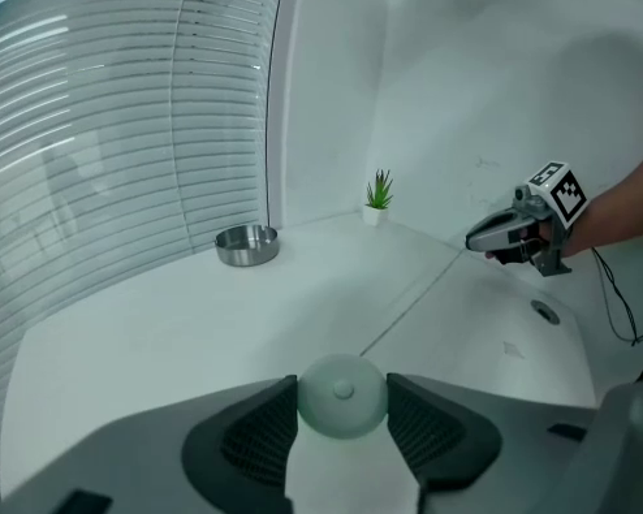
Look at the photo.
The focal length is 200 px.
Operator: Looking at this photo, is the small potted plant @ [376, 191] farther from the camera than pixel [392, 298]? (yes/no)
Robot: yes
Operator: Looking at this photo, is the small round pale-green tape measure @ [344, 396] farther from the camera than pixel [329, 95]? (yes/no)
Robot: no
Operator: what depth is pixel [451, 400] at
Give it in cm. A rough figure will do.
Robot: 5cm
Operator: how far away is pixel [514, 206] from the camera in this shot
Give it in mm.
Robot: 235mm
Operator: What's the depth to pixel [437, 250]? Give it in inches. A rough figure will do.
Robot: 16in
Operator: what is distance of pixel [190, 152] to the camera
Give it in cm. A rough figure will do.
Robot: 28cm
